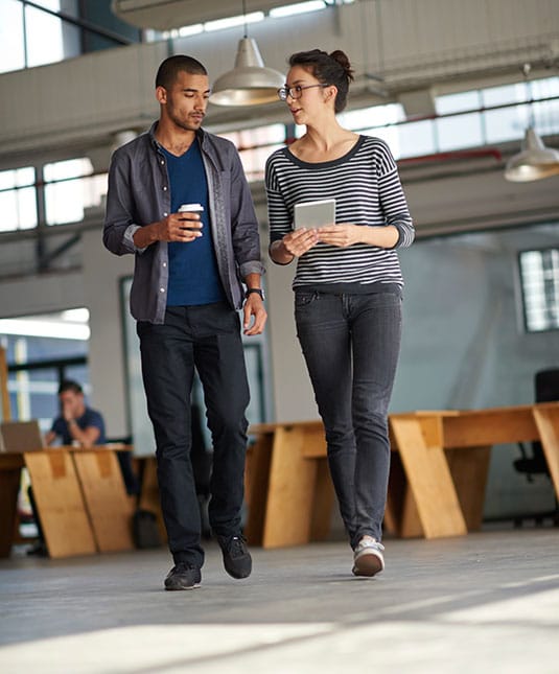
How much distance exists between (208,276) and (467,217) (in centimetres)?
753

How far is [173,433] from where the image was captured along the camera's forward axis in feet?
10.7

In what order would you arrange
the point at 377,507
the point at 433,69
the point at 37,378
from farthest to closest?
1. the point at 37,378
2. the point at 433,69
3. the point at 377,507

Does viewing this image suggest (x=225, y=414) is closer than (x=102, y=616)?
No

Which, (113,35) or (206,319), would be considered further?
(113,35)

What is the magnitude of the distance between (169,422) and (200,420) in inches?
274

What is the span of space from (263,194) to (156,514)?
3.41 meters

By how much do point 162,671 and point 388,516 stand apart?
5.83 metres

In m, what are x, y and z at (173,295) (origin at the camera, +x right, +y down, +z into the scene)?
(-0.28, -0.11, 3.30)

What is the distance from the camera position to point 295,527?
287 inches

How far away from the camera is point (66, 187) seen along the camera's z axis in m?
15.5

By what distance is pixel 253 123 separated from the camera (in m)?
10.3

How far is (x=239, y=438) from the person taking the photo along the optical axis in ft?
10.9

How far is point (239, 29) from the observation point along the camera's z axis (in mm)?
9938

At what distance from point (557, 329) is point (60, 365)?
7.50 m

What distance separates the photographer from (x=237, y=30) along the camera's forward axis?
996cm

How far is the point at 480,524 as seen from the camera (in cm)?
772

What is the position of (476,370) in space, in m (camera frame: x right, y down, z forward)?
(1.75, 0.30, 10.99)

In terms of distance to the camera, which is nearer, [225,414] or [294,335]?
[225,414]

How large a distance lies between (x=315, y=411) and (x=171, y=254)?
25.0ft

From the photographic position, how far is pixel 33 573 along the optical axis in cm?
550

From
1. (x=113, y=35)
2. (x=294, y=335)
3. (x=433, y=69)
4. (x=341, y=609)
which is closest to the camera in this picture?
(x=341, y=609)

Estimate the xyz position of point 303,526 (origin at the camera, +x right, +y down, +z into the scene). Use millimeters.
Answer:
(143, 1127, 7387)
